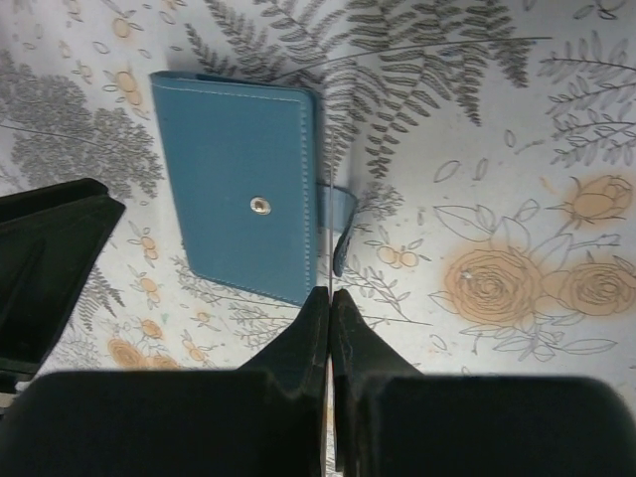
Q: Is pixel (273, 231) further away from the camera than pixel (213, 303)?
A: No
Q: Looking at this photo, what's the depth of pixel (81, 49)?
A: 20.9 cm
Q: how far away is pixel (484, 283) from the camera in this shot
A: 18.6 cm
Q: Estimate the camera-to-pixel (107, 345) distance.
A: 35.0 cm
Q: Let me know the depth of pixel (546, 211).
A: 16.0 cm
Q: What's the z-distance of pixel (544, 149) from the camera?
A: 15.0 cm
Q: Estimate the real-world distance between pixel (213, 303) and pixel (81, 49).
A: 15.2 cm
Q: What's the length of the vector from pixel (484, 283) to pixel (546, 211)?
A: 4.2 cm
